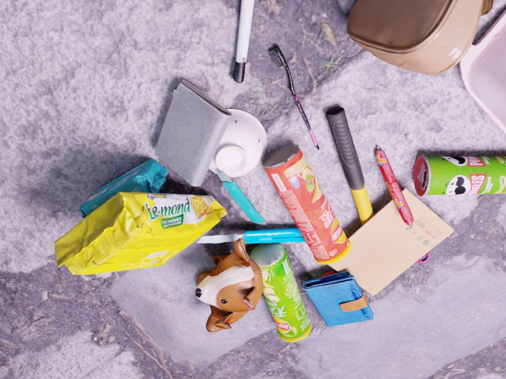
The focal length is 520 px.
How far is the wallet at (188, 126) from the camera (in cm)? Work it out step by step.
Endpoints: (205, 95), (174, 171)
Physical span ≈ 12.5 cm
Apparent span = √((205 − 174)² + (171 − 95)²) = 82 px
Depth = focal length × physical span ÷ apparent span = 520 × 12.5 ÷ 82 = 79.3 cm
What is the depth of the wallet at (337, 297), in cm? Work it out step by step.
Endpoints: (302, 284), (373, 317)
Physical span ≈ 15.2 cm
Apparent span = √((373 − 302)² + (317 − 284)²) = 78 px
Depth = focal length × physical span ÷ apparent span = 520 × 15.2 ÷ 78 = 101.3 cm
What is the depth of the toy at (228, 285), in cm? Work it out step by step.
Endpoints: (205, 326), (263, 283)
Physical span ≈ 12.7 cm
Apparent span = √((263 − 205)² + (326 − 283)²) = 72 px
Depth = focal length × physical span ÷ apparent span = 520 × 12.7 ÷ 72 = 91.7 cm
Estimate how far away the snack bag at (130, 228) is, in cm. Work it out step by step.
Endpoints: (56, 240), (220, 219)
Physical span ≈ 25.7 cm
Apparent span = √((220 − 56)² + (240 − 219)²) = 165 px
Depth = focal length × physical span ÷ apparent span = 520 × 25.7 ÷ 165 = 81.0 cm
